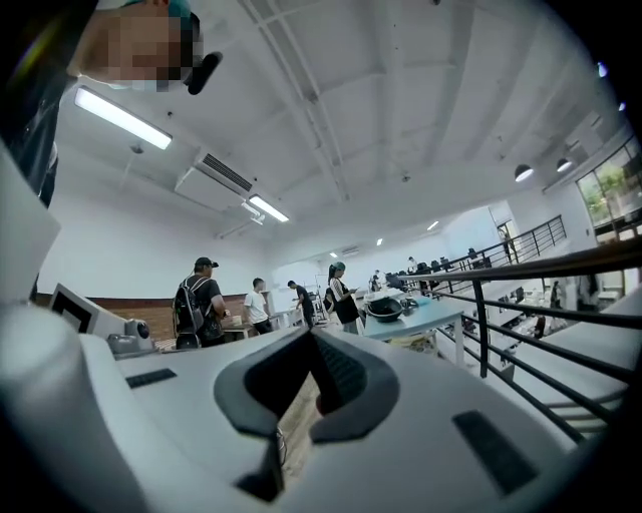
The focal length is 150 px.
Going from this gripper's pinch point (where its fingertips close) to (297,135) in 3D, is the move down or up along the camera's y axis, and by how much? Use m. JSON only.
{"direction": "up", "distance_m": 1.907}

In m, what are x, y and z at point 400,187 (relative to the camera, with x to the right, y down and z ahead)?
(2.269, -1.765, 3.387)

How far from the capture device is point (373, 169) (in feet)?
10.10

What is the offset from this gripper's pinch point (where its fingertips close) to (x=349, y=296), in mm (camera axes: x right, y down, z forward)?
(511, 492, 1889)

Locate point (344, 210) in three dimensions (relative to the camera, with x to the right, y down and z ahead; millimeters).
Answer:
(852, -1214, 3905)

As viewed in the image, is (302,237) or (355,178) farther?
(302,237)

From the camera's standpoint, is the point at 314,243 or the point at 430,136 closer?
the point at 430,136

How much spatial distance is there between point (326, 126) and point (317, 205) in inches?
86.21

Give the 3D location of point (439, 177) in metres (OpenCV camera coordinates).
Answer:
(3.301, -2.039, 2.987)

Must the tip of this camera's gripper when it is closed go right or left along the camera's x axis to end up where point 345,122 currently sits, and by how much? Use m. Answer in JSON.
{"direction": "right", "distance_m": 0.535}

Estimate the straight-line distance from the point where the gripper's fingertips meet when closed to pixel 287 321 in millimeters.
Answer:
4761

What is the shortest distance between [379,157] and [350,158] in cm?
68.9

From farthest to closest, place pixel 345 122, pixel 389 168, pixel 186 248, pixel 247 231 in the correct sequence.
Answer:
pixel 247 231 → pixel 389 168 → pixel 186 248 → pixel 345 122

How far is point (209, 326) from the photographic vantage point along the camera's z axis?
1197 millimetres

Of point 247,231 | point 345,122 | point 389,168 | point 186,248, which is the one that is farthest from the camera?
point 247,231

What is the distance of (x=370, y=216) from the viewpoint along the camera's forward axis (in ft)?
12.08

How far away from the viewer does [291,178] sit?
9.310 ft

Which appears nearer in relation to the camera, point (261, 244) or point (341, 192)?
point (341, 192)

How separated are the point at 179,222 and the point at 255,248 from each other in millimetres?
2121

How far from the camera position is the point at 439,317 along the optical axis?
0.89m

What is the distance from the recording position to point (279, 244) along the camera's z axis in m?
4.52

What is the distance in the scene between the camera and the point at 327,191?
136.85 inches

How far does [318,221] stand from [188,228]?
315.0cm

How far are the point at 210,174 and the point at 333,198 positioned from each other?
292.6 centimetres

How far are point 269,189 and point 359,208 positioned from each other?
2.29 metres

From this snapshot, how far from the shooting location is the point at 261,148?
2.03 meters

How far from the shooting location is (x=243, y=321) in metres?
2.95
